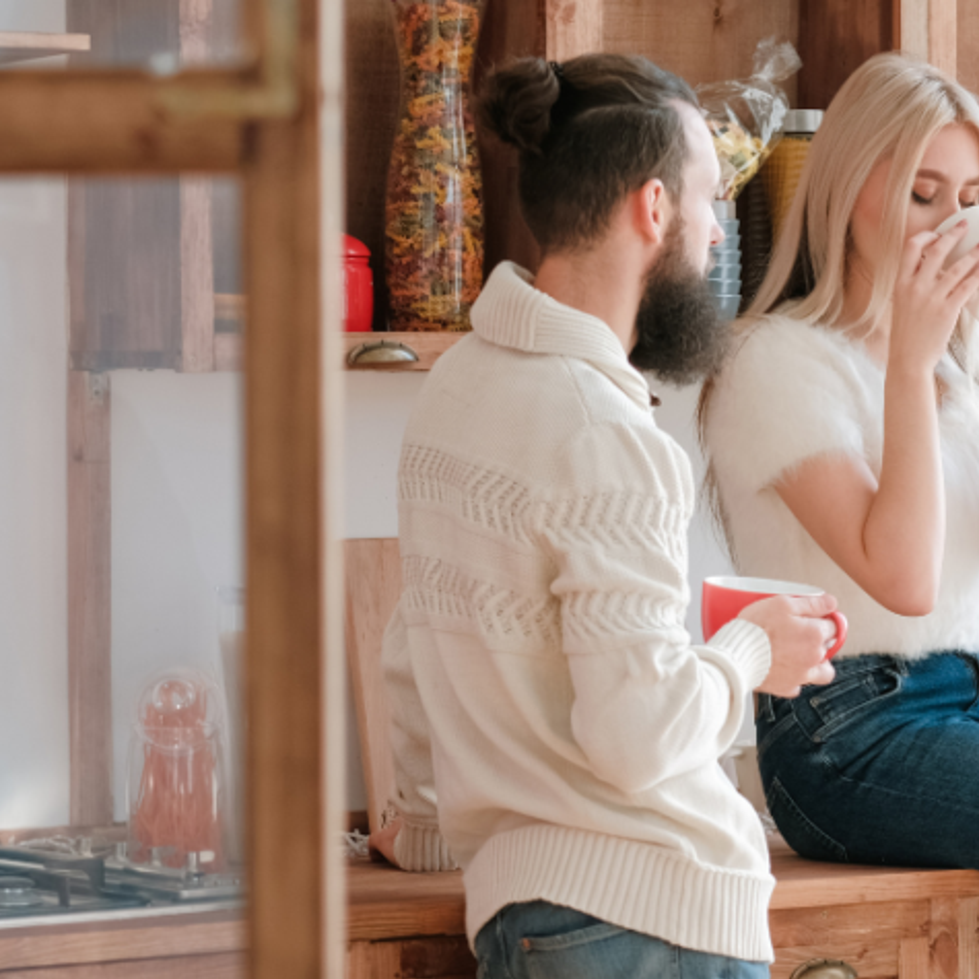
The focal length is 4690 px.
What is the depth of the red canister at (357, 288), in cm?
497.8
